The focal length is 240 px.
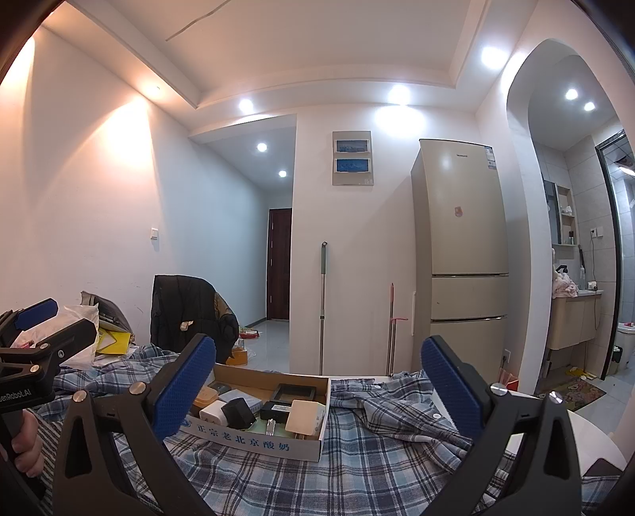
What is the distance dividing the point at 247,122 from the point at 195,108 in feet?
1.830

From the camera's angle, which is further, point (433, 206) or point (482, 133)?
point (482, 133)

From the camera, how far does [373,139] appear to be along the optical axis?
5.938 feet

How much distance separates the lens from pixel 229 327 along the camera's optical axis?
1516mm

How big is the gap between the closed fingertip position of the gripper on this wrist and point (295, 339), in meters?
1.792

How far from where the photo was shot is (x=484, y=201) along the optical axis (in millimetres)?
1161

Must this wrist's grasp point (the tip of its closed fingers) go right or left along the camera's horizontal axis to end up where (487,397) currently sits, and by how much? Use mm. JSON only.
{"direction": "right", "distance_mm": 57}

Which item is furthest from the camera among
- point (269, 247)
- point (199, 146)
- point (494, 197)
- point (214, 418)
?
point (269, 247)

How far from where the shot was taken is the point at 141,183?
65.00 inches

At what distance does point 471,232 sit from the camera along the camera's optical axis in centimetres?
117.9

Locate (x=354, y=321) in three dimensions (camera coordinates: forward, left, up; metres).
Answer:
(1.758, -0.282, -0.417)

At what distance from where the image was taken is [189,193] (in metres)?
2.369

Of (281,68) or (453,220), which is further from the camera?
(281,68)

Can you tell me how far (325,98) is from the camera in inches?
71.47

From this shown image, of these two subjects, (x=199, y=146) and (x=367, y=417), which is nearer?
(x=367, y=417)

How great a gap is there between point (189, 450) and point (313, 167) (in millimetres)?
1982

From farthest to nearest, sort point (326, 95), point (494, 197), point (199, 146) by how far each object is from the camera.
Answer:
point (199, 146) → point (326, 95) → point (494, 197)

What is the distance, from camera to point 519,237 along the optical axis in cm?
127.1

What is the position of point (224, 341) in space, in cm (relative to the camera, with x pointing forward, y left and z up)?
(150.7, 62.0, -51.6)

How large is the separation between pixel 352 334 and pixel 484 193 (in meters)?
1.336

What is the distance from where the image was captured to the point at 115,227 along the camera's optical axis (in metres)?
1.414

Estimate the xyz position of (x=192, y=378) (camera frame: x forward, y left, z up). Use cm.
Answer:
(8.2, 5.0, -4.6)

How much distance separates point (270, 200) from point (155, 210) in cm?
300.9

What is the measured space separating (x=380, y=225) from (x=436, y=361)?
1772mm

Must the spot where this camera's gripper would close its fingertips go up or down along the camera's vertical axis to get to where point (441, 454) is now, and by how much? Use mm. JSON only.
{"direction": "down", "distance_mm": 182}

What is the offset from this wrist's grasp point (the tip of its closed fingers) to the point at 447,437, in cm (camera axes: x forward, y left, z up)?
(8.7, -16.4, -17.9)

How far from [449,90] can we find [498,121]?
1.600ft
